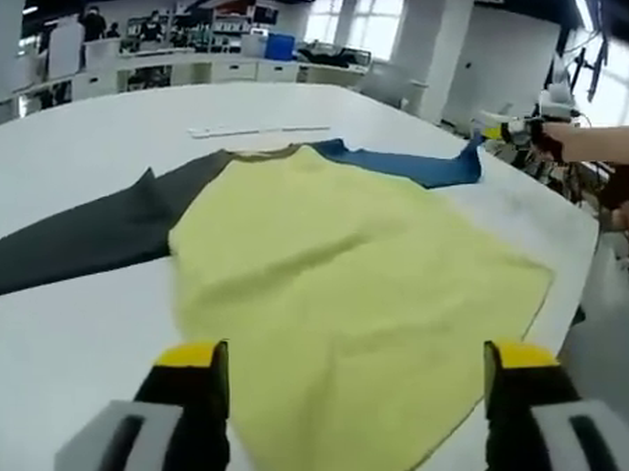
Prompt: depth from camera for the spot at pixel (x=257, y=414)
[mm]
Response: 148 millimeters.

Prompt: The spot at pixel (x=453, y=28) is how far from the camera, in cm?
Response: 317.0 centimeters.

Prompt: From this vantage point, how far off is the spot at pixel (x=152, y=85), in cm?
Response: 368.5 centimeters.

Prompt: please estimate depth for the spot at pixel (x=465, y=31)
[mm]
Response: 3274 millimeters.

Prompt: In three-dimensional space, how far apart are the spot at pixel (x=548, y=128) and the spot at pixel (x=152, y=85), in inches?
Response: 196.1 inches.

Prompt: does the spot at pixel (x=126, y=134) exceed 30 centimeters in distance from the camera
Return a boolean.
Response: True

